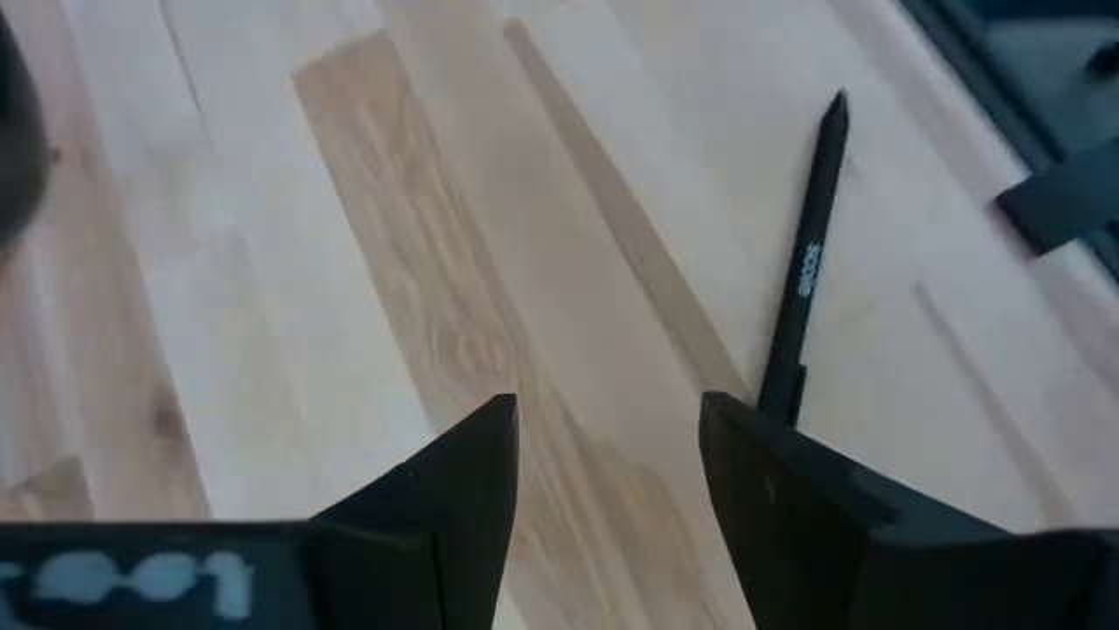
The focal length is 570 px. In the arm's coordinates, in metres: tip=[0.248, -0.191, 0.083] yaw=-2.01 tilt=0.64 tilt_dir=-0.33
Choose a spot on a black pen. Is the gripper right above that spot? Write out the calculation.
Black pen: at (782, 384)
Where the gripper would land: (614, 449)
Error right in the picture ≈ 0.057 m
Error up in the picture ≈ 0.021 m
Picture right, in the arm's axes = (cos(yaw), sin(yaw)) = (cos(-2.01), sin(-2.01)) = (-0.425, -0.905)
Picture up, in the arm's axes = (-sin(yaw), cos(yaw)) = (0.905, -0.425)
Move = error right × picture right + error up × picture up = 0.057 × (-0.425, -0.905) + 0.021 × (0.905, -0.425) = (-0.005, -0.061) m
Goal = tip + move = (0.248, -0.191) + (-0.005, -0.061) = (0.243, -0.252) m
Length of the move = √((-0.005)² + (-0.061)²) = 0.061 m
Lined up (within 0.02 m)? 0.061 ≥ 0.02, so no
